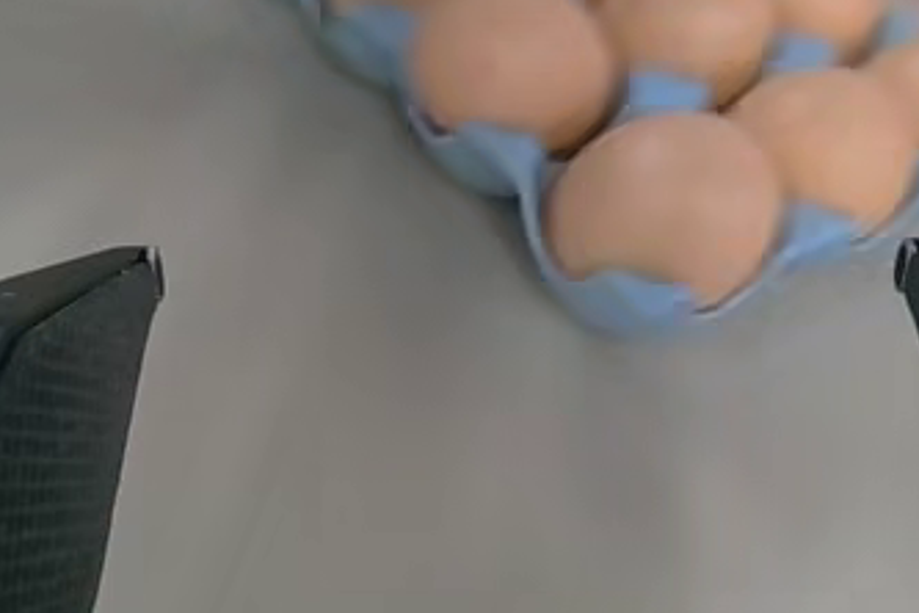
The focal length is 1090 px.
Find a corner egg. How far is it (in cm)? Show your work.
Position in the image: (672, 194)
Edge pixels: (558, 177), (775, 227)
Size in pixels = sqrt((775 - 558)^2 + (227 - 177)^2) = 223 px
Physical size ≈ 4.5 cm
Depth = focal length * physical size / size in pixels = 1090 * 4.5 / 223 = 22.0 cm
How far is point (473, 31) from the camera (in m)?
0.231
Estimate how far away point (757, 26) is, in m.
0.260
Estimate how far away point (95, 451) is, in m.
0.087
